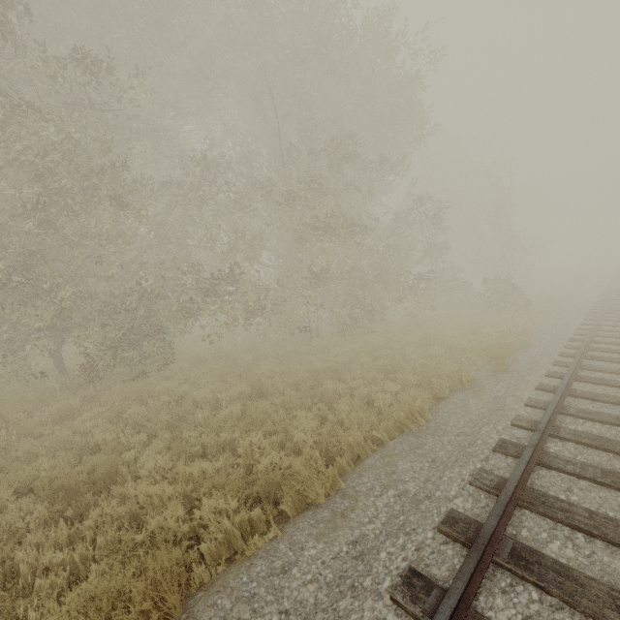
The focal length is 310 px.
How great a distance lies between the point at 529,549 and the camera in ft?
10.4

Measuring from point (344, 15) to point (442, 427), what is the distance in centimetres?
1446

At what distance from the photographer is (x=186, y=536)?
180 inches

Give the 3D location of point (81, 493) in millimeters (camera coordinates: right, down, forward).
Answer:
(-3717, 2991, 5051)

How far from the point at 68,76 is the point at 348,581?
11.3 m

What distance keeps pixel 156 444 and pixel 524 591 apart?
255 inches

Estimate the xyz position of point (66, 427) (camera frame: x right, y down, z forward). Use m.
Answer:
(-5.92, 2.86, 7.53)

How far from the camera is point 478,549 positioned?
3020 millimetres

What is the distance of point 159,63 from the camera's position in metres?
12.4

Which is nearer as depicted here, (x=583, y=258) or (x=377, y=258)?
(x=377, y=258)

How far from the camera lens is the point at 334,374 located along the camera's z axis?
995cm

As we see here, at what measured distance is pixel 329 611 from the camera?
112 inches

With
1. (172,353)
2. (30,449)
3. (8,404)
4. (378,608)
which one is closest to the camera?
(378,608)

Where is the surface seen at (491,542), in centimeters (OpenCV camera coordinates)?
(190, 244, 324)

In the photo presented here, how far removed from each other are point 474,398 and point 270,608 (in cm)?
585

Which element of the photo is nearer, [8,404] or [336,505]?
[336,505]

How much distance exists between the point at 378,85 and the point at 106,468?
18614 millimetres

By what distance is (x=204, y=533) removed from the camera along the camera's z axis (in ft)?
14.2

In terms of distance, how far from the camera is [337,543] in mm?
3641

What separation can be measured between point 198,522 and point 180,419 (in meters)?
3.89

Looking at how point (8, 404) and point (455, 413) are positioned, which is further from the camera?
point (8, 404)

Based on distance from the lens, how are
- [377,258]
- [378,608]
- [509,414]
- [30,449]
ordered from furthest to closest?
[377,258] → [30,449] → [509,414] → [378,608]
